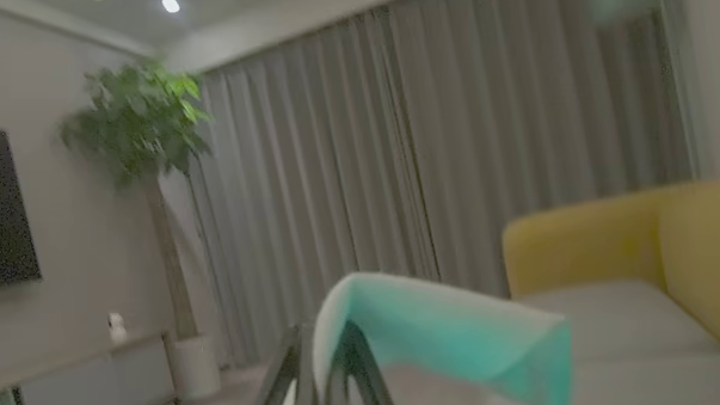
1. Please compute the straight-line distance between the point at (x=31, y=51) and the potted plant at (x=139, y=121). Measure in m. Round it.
0.6
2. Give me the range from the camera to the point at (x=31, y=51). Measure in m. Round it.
3.1
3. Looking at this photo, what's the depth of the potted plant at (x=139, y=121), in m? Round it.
3.2
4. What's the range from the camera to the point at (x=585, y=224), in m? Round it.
2.6
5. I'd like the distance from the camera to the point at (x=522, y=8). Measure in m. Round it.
3.5
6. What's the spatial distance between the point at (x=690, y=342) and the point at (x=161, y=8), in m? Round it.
3.5
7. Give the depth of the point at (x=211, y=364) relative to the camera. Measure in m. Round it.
3.3
